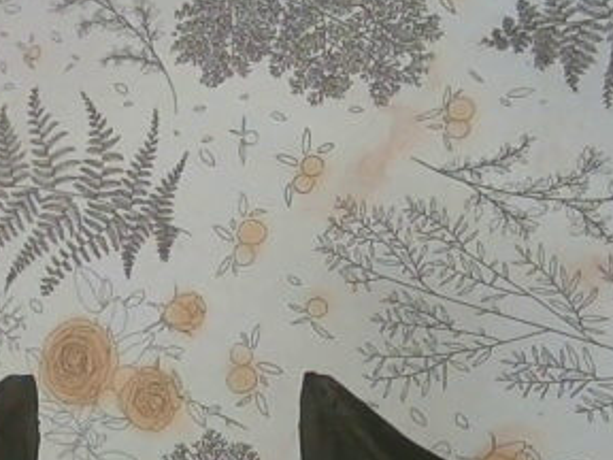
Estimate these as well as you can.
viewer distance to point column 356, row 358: 32.6 cm.
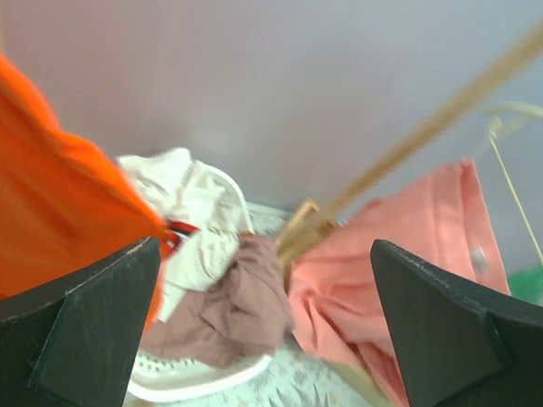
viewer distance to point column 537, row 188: 74.4 cm.
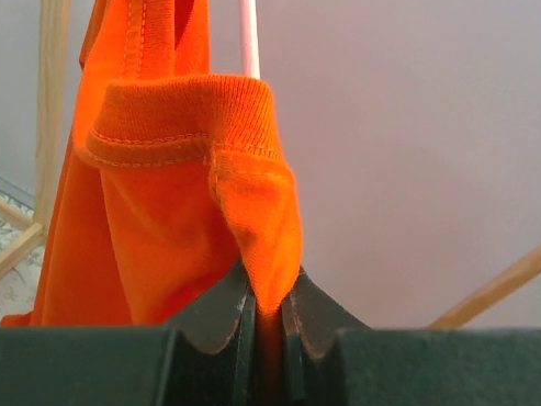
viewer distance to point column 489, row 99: 42.0 cm.
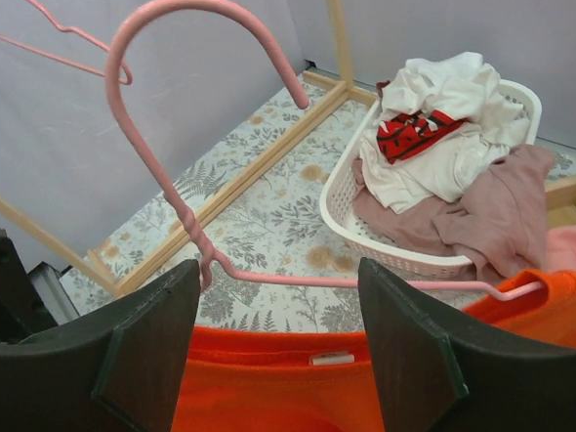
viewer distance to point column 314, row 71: 93.9 cm.
